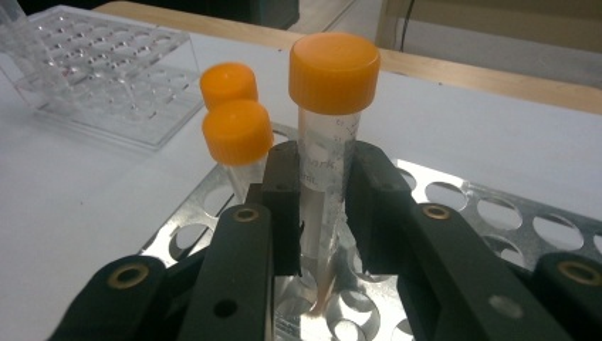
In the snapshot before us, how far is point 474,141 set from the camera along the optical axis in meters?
0.283

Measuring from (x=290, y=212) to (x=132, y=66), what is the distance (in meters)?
0.220

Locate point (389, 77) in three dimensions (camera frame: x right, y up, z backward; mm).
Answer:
(104, 108, -360)

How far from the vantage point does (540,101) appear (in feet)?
1.198

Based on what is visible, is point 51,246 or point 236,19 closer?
point 51,246

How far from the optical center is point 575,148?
0.277 meters

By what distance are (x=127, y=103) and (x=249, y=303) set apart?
0.795 feet

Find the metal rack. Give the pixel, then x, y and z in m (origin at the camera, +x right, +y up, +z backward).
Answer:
(497, 213), at (0.091, -0.020, -0.141)

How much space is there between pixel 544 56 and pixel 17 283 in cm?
252.9

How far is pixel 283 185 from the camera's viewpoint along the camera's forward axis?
78mm

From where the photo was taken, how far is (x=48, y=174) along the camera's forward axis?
25.2 centimetres

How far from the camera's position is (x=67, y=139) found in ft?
0.923

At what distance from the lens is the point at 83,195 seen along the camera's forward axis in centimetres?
23.7

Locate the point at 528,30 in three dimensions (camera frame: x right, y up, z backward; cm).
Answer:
(91.9, 56.3, -123.3)

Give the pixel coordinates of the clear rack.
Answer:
[107, 78]

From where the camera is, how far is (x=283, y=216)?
0.252 feet

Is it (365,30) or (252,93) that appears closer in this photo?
(252,93)

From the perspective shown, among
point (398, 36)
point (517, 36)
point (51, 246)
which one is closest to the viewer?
point (51, 246)

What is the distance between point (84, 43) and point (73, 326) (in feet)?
0.961
